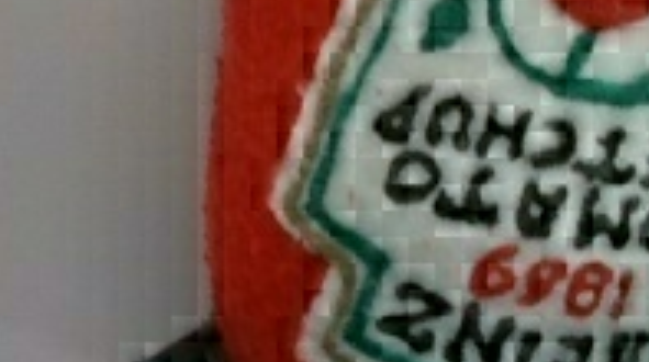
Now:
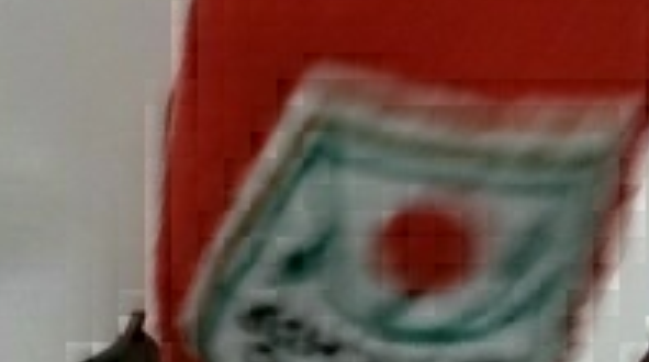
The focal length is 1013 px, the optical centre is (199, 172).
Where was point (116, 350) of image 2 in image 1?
on the gripper
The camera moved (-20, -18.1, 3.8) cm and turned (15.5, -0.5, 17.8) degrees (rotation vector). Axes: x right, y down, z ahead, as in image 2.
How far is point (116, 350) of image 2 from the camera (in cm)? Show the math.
In image 1: it moves with the camera, so can't triangulate
Depth ≈ 14.3 cm
